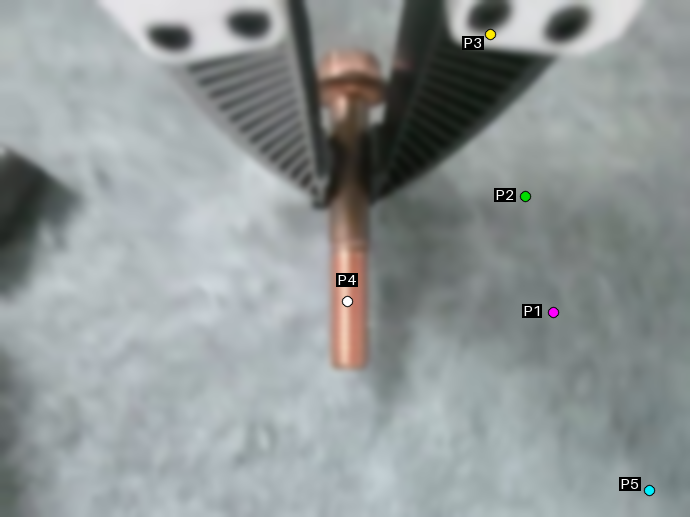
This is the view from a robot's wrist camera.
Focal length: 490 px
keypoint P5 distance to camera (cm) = 13
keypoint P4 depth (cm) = 12
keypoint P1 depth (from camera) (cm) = 14
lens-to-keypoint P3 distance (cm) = 7
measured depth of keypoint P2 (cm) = 14
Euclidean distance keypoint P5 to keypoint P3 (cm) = 13
